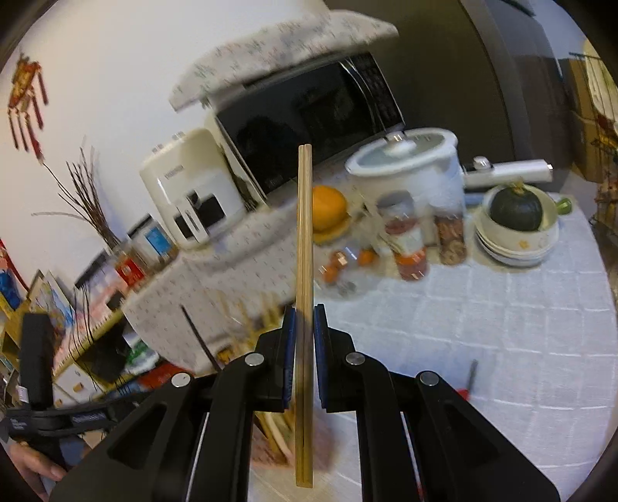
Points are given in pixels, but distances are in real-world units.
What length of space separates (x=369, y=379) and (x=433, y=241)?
15.34 inches

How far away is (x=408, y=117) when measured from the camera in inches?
27.17

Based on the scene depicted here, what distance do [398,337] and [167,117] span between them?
934 mm

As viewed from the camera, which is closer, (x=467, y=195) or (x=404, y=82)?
(x=467, y=195)

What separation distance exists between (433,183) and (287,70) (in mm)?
413

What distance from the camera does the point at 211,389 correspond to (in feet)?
0.220

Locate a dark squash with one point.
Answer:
(515, 211)

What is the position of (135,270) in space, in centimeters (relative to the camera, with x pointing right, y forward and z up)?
(-49.2, 56.6, -4.3)

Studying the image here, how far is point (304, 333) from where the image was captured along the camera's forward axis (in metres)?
0.111

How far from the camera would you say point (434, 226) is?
1.144 ft

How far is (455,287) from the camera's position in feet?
1.064

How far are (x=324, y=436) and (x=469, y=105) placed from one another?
0.822 m

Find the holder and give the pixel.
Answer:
[270,444]

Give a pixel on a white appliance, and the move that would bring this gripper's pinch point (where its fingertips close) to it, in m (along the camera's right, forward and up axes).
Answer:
(189, 185), offset (-0.290, 0.398, 0.210)

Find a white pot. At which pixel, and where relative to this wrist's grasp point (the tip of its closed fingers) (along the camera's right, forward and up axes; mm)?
(410,165), offset (163, 197, 176)

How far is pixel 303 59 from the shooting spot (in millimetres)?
419

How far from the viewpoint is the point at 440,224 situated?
33.6 centimetres

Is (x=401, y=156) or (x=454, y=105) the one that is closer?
(x=401, y=156)

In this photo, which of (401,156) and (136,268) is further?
(136,268)

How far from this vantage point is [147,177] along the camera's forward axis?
507mm

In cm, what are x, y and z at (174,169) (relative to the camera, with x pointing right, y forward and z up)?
(-32.3, 50.1, 21.3)

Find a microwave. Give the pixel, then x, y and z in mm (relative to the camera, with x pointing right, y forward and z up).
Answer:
(309, 116), at (10, 492, 328)
